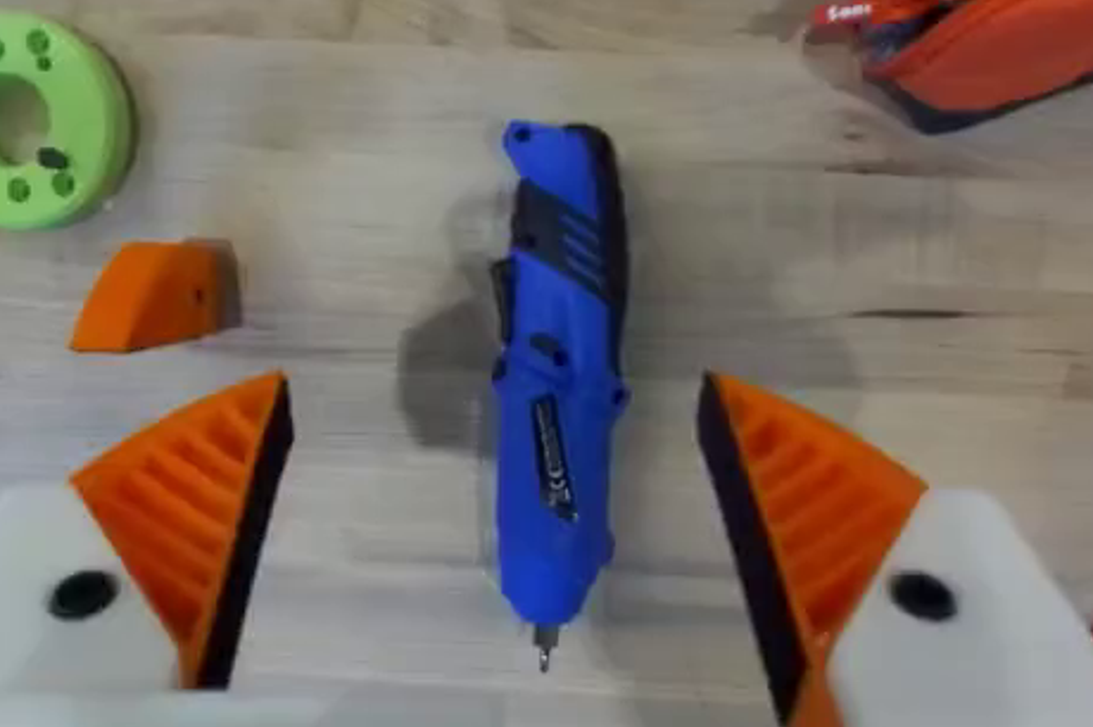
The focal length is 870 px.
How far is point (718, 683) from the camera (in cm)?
39.2
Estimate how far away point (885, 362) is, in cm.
37.3
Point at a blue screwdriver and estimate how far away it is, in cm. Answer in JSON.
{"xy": [564, 269], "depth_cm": 33.7}
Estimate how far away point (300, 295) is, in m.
0.379
